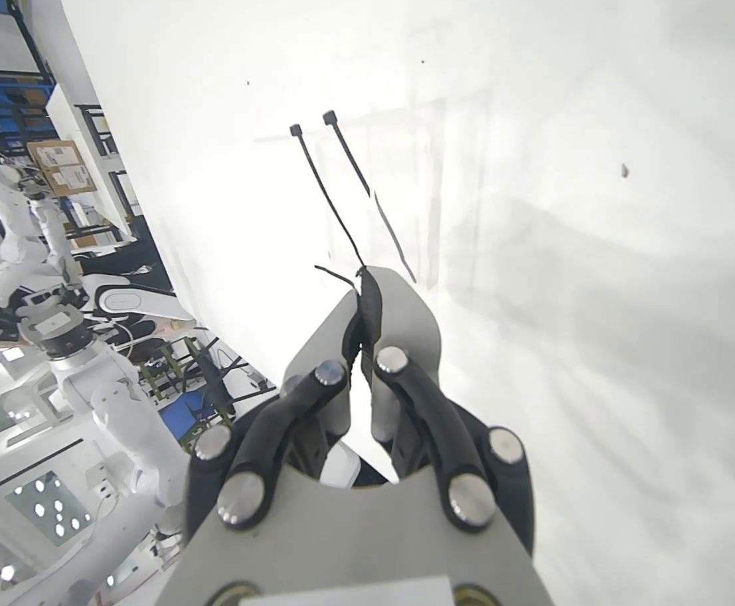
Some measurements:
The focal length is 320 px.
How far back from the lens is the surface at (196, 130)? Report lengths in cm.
From where the picture was taken, the surface at (196, 130) is about 30.1 cm away.
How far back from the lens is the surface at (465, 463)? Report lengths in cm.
From where the picture was taken, the surface at (465, 463) is about 6.4 cm away.
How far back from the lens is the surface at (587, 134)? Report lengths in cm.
From where the picture was taken, the surface at (587, 134) is about 10.0 cm away.
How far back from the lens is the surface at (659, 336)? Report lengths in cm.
From where the picture was taken, the surface at (659, 336) is about 10.9 cm away.
